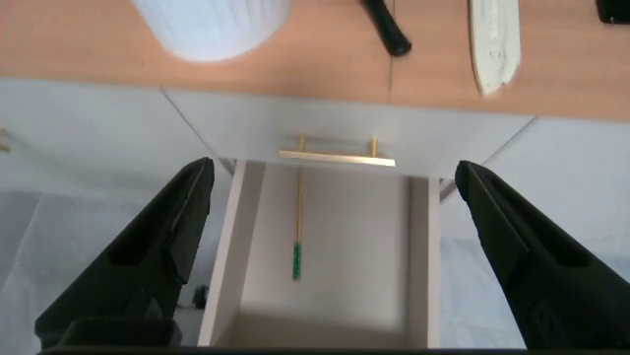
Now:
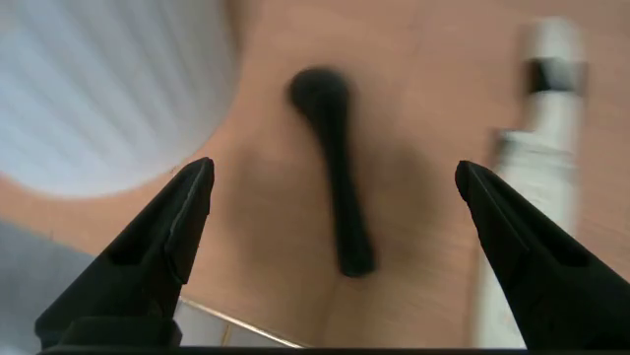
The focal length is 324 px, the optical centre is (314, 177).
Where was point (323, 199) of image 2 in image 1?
[366, 25]
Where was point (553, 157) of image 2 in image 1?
out of view
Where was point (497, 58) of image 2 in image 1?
out of view
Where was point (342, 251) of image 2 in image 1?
[388, 45]
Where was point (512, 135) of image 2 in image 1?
out of view
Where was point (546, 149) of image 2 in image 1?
out of view
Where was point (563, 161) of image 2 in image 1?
out of view
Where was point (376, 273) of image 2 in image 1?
[411, 51]
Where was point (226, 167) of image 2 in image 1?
[299, 23]
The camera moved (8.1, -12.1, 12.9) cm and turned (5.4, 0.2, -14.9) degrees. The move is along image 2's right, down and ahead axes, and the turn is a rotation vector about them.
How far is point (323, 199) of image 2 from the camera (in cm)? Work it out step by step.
In image 1: (366, 25)
Lens distortion: small
Corrected for the turn = (366, 25) rotated by (-5.4, -0.2, 14.9) degrees = (395, 78)
Parallax in y = 78 − 199 = -121 px
Pixels from centre = 78 − 177 = -99 px
Depth = (focal length × move down − pixels from centre × move ahead) / parallax = (324 × (-12.1) − (-99) × 12.9) / (-121) = (-3920.4 − (-1277.1)) / (-121) = -2643.3 / (-121) = 21.8 cm
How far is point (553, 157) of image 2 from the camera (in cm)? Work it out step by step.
In image 1: out of view, so can't triangulate
Depth ≈ 23.9 cm
